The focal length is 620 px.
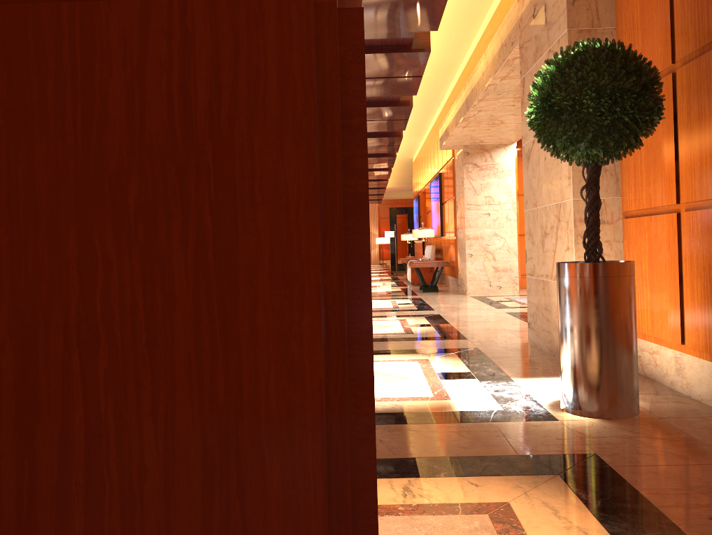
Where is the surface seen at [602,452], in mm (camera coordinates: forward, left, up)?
(2651, -1041, -780)

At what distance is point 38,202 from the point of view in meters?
0.57

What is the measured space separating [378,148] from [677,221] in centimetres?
1152

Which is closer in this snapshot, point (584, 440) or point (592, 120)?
point (584, 440)

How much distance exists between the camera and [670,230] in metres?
3.61

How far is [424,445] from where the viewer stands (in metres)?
2.82

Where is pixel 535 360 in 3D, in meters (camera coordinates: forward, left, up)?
(4.78, -1.37, -0.71)

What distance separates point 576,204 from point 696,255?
109 cm

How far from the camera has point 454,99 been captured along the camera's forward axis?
1194cm

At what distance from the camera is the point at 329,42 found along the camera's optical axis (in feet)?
1.90

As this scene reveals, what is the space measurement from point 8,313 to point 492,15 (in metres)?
8.81

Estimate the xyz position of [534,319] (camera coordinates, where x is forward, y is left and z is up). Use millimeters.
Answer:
(5434, -1560, -453)

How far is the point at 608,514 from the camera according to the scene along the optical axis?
2057mm

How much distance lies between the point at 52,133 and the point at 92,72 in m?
0.07

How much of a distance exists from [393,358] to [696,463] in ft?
8.97

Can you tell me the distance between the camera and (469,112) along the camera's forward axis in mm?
8492

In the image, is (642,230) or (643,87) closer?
(643,87)

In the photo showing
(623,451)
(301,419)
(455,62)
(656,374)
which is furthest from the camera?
(455,62)

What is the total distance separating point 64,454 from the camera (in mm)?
575

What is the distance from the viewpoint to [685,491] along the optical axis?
2225mm

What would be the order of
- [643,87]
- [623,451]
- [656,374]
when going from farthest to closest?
1. [656,374]
2. [643,87]
3. [623,451]

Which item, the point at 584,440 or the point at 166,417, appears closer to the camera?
the point at 166,417

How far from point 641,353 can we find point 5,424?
4239mm
